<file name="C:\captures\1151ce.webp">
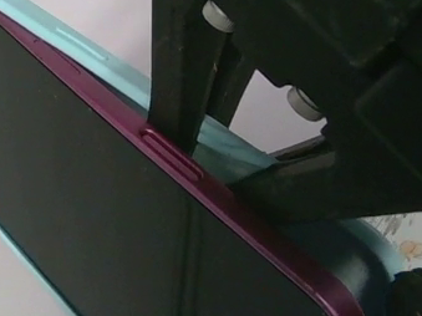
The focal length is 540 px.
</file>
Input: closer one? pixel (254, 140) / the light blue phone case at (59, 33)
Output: light blue phone case at (59, 33)
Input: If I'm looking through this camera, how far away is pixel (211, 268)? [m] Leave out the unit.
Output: 0.115
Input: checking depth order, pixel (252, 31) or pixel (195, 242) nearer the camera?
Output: pixel (252, 31)
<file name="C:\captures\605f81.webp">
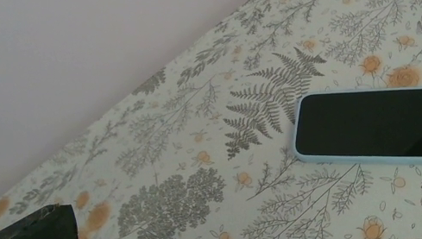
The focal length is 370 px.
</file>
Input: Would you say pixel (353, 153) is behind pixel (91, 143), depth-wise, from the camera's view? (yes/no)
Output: No.
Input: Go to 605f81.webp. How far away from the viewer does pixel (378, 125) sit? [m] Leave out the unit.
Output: 0.337
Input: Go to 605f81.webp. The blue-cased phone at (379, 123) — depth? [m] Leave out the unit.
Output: 0.337
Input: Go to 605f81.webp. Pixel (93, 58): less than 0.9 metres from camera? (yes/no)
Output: Yes.
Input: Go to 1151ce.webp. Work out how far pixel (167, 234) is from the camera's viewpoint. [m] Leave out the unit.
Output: 0.122
